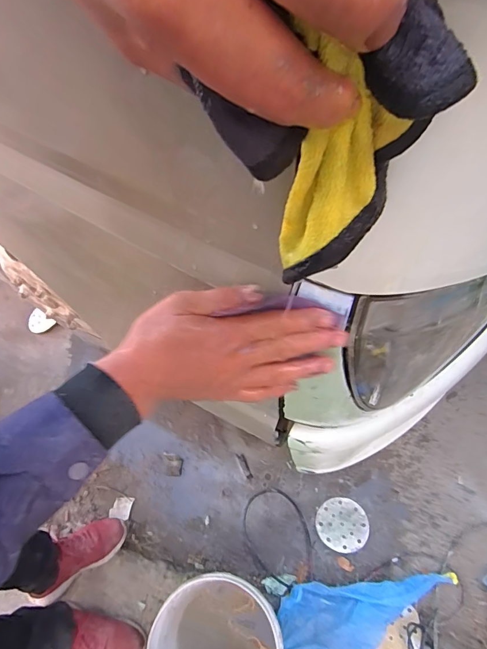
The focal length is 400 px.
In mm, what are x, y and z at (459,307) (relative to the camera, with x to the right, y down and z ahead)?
(203, -14, 372)

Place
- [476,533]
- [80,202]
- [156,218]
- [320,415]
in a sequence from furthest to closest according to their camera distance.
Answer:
[476,533] → [320,415] → [80,202] → [156,218]

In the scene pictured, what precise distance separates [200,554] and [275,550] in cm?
20.7

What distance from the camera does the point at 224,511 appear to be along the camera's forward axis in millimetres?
1108

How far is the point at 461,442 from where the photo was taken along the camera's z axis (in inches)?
44.16

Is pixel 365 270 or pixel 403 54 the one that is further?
pixel 365 270

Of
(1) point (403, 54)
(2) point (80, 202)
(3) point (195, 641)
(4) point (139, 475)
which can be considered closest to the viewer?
(1) point (403, 54)

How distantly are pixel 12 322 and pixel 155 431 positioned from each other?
774 mm

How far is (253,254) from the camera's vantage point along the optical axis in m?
0.332

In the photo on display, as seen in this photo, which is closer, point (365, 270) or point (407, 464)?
point (365, 270)

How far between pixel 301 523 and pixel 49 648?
646 mm

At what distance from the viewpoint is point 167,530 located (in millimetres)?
1123

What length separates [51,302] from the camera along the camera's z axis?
115.1 centimetres

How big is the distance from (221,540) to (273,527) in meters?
0.149

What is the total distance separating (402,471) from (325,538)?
29.2cm

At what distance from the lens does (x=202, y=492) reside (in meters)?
1.145

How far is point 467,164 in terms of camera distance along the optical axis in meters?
0.228

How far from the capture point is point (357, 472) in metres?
1.120

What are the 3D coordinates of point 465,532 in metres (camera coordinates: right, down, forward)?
(0.586, 0.554, 0.999)

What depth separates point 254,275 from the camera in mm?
352

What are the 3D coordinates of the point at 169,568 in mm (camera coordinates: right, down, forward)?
(-202, 666, 1026)

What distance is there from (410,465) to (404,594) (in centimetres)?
33.0
